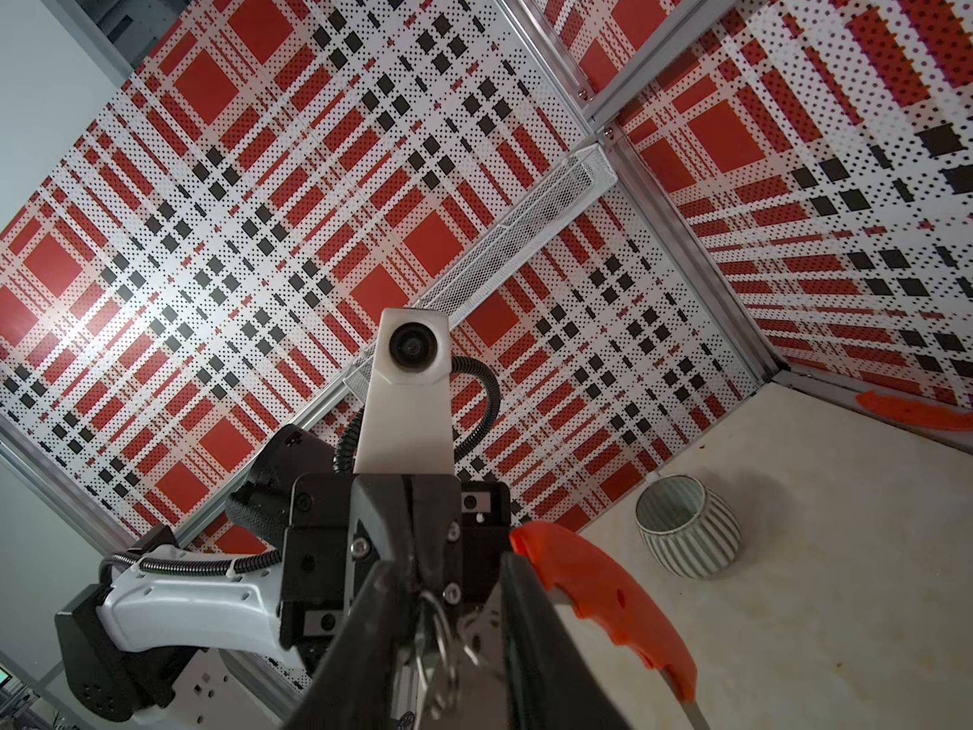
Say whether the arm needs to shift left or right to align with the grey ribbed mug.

right

